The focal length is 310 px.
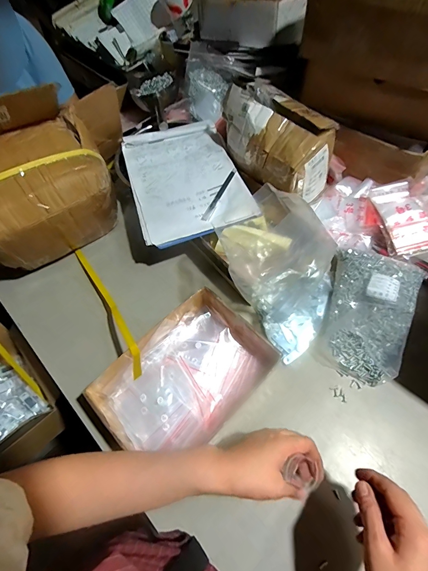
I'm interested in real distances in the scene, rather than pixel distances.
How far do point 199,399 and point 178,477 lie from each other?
137 millimetres

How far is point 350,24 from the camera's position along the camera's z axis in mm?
509

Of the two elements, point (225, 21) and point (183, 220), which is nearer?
point (183, 220)

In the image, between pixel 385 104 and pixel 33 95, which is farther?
pixel 385 104

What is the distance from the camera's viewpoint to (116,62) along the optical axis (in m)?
1.05

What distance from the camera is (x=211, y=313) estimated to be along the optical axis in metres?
0.54

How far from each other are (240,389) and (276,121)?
1.563 ft

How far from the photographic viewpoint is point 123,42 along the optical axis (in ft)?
3.42

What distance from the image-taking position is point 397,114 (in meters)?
0.58

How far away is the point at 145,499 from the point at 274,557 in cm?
20.0

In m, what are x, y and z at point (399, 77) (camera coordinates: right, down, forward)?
(0.312, -0.351, 0.528)

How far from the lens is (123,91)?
2.679ft

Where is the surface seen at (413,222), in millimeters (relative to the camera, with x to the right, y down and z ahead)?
(374, -118, 589)

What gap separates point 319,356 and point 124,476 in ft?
1.13

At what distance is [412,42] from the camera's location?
1.565ft

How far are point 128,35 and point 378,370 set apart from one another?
3.998 feet

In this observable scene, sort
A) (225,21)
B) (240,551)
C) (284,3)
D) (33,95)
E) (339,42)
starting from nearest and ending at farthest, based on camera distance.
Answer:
(240,551) → (33,95) → (339,42) → (284,3) → (225,21)

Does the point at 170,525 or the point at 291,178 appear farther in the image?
the point at 291,178

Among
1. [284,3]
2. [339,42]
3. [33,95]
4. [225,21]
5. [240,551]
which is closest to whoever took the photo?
[240,551]

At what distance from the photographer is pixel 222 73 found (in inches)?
29.33

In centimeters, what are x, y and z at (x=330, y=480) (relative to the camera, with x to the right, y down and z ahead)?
(16.7, 27.9, 45.0)

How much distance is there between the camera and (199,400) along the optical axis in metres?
0.49

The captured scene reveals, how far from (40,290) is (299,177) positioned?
21.53 inches
